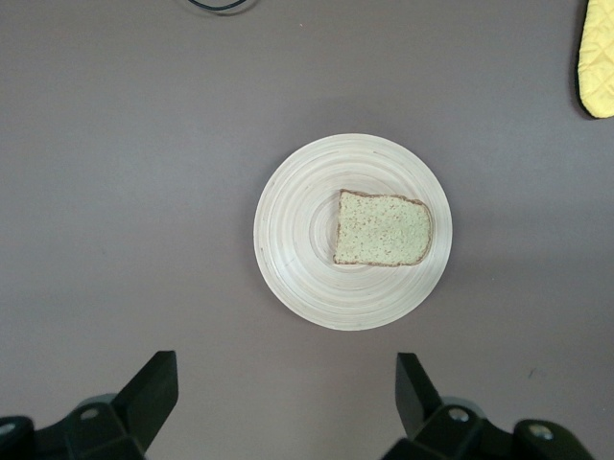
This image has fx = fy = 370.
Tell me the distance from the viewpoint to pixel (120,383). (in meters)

0.649 meters.

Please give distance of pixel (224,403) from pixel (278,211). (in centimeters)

35.6 centimeters.

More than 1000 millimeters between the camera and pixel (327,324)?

No.

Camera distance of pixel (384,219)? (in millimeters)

568 millimeters.

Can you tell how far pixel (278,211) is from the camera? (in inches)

22.8 inches.

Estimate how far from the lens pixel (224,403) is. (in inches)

25.5 inches.

